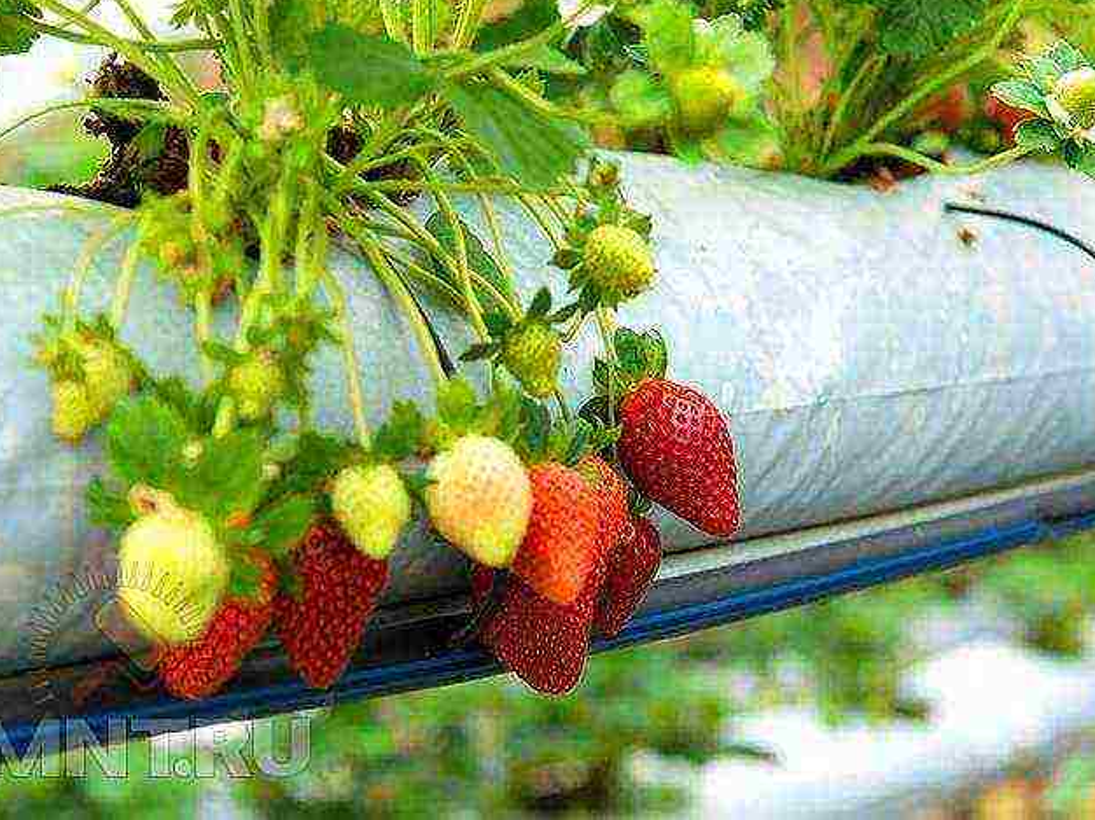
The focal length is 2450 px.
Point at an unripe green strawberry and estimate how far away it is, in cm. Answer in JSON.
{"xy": [172, 574], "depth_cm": 53.4}
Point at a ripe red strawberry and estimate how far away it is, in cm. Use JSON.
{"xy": [327, 604], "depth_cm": 58.2}
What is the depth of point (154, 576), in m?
0.533
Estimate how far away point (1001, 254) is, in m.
0.863
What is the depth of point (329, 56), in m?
0.569
